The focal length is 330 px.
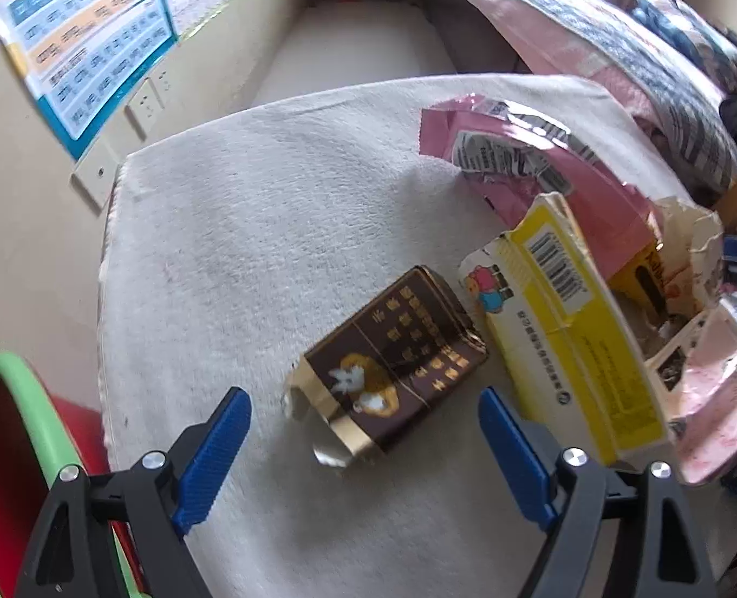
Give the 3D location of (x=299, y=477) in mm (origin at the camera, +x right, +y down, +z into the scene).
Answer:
(-31, 79, 130)

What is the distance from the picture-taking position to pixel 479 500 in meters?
0.13

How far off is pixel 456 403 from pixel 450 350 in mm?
28

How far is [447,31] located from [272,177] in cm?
144.1

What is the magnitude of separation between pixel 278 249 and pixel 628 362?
0.578 ft

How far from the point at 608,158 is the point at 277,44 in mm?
1441

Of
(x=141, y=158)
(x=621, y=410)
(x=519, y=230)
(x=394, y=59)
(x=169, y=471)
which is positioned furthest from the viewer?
(x=394, y=59)

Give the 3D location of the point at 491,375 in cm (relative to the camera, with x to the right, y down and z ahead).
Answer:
(6.0, 3.7, 15.1)

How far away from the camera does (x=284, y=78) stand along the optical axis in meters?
1.01

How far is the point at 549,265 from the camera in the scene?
12.4 centimetres

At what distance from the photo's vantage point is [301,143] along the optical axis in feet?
0.69

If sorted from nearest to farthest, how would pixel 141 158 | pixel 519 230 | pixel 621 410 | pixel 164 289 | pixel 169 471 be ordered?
1. pixel 169 471
2. pixel 621 410
3. pixel 519 230
4. pixel 164 289
5. pixel 141 158

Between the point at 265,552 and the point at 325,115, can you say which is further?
the point at 325,115

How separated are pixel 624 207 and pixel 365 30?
1.68 m

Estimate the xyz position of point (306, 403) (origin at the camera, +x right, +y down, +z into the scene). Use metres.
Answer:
(-0.024, 0.041, 0.126)

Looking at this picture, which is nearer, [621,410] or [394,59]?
[621,410]

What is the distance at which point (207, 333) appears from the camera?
6.11 inches

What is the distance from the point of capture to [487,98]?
0.17m

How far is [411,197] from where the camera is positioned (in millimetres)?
193

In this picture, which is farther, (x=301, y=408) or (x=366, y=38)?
(x=366, y=38)

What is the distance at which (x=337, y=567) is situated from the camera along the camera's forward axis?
0.368 feet

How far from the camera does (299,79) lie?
3.311 ft

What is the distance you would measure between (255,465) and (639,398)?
0.539 ft
